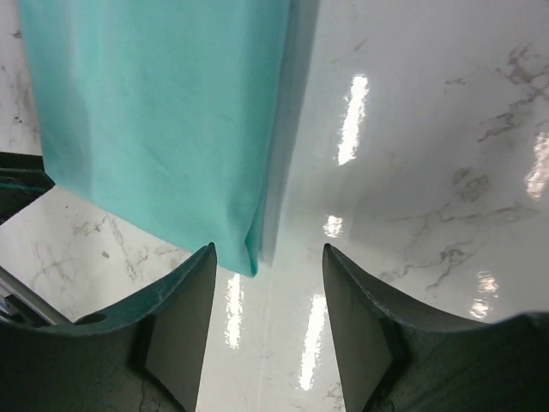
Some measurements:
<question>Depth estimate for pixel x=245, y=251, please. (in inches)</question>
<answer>7.3 inches</answer>
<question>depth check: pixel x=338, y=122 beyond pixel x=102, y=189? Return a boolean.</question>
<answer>false</answer>
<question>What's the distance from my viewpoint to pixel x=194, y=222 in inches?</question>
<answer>7.8 inches</answer>
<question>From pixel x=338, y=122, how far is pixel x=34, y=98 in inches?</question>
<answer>9.4 inches</answer>
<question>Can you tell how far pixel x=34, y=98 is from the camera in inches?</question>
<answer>9.9 inches</answer>
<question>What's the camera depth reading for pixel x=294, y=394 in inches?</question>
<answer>8.7 inches</answer>
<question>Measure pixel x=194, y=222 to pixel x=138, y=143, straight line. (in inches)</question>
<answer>2.3 inches</answer>
